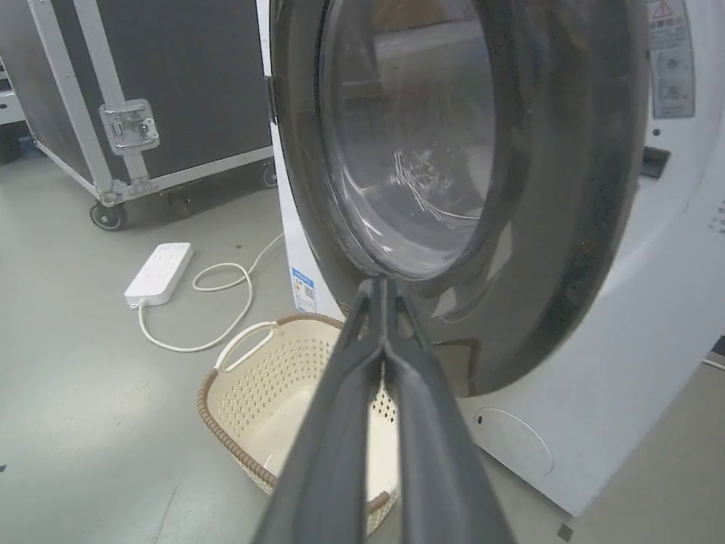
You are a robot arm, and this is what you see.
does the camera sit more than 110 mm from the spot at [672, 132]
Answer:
yes
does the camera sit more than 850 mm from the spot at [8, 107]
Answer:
yes
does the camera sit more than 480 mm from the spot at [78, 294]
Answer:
yes
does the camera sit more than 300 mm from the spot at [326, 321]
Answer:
yes
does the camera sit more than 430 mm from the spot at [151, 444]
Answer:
yes
